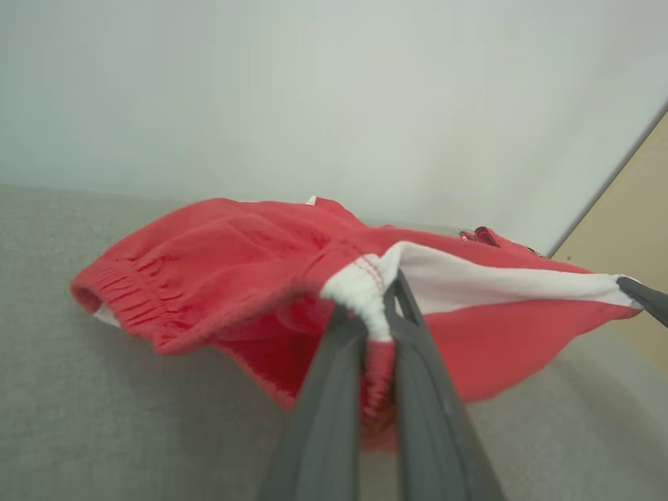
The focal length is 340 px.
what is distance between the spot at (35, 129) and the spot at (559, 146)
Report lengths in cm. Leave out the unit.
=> 97.8
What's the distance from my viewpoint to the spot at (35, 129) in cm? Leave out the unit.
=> 36.2
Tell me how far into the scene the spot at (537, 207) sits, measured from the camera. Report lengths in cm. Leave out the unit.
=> 92.0
